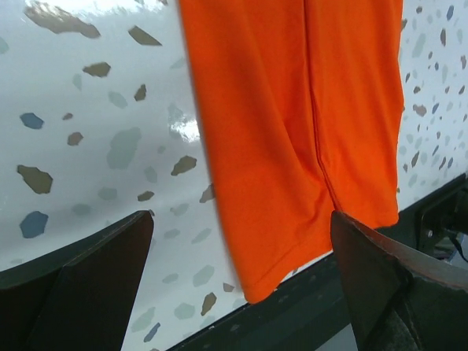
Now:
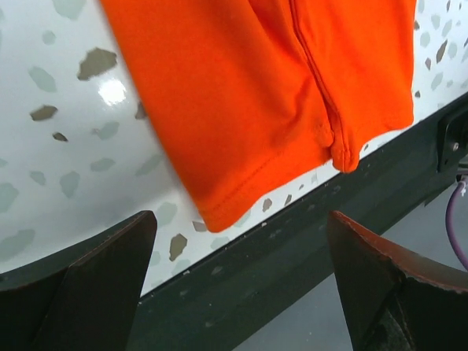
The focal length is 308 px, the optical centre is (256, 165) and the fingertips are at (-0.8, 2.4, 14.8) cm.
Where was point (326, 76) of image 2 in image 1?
[336, 189]
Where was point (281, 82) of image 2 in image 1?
[307, 193]
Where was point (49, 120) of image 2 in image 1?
[147, 201]
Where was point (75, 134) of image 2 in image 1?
[160, 211]
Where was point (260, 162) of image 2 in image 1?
[287, 249]
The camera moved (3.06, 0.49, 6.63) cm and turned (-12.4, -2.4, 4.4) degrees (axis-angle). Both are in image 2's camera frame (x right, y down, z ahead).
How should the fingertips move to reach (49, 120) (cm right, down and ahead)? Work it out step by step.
In image 1: (147, 201)
Lens distortion: small
Without the rotation = (147, 201) rotated by (12.4, 2.4, -4.4) degrees = (162, 142)
Parallax in x = 162 - 49 = 113 px
Pixels from centre = 162 - 256 = -94 px
Depth = (focal length * move right - pixels from centre * move ahead) / parallax = (308 * 3.06 - (-94) * 6.63) / 113 = (942.48 - (-623.22)) / 113 = 1565.7 / 113 = 13.9 cm
Right of the camera = (x - centre x) * depth / focal length = (49 - 256) * 13.9 / 308 = -9.3 cm
Down from the camera = (y - centre y) * depth / focal length = (120 - 165) * 13.9 / 308 = -2.0 cm
Offset = (right, down, depth) - fingertips = (-9.3, -2.0, 13.9) - (-0.8, 2.4, 14.8) = (-8.5, -4.4, -0.9) cm
Between the fingers? no
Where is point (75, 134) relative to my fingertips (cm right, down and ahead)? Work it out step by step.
In image 1: (160, 211)
Lens distortion: small
Without the rotation = (160, 211) rotated by (12.4, 2.4, -4.4) degrees = (176, 150)
Parallax in x = 176 - 75 = 101 px
Pixels from centre = 176 - 256 = -80 px
Depth = (focal length * move right - pixels from centre * move ahead) / parallax = (308 * 3.06 - (-80) * 6.63) / 101 = (942.48 - (-530.4)) / 101 = 1472.88 / 101 = 14.6 cm
Right of the camera = (x - centre x) * depth / focal length = (75 - 256) * 14.6 / 308 = -8.6 cm
Down from the camera = (y - centre y) * depth / focal length = (134 - 165) * 14.6 / 308 = -1.5 cm
Offset = (right, down, depth) - fingertips = (-8.6, -1.5, 14.6) - (-0.8, 2.4, 14.8) = (-7.8, -3.9, -0.2) cm
Between the fingers? no
